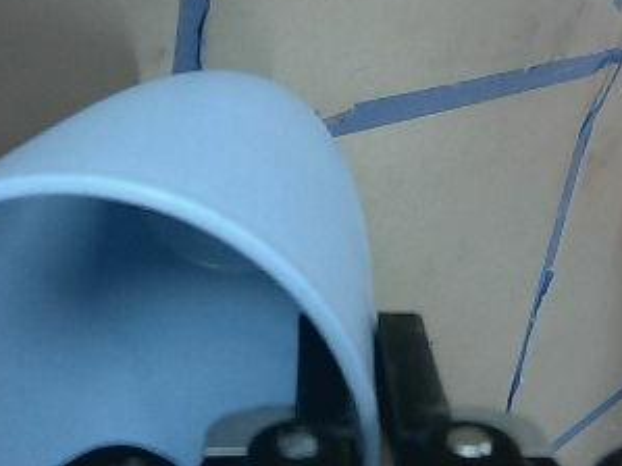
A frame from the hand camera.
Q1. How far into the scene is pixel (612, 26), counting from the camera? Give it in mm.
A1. 412 mm

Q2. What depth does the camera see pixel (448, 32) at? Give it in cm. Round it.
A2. 32 cm

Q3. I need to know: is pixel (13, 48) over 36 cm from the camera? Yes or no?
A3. no

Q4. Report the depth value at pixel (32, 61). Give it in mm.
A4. 202 mm

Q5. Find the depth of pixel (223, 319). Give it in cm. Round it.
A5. 22 cm

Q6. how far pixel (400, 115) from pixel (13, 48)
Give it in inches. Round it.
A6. 6 in

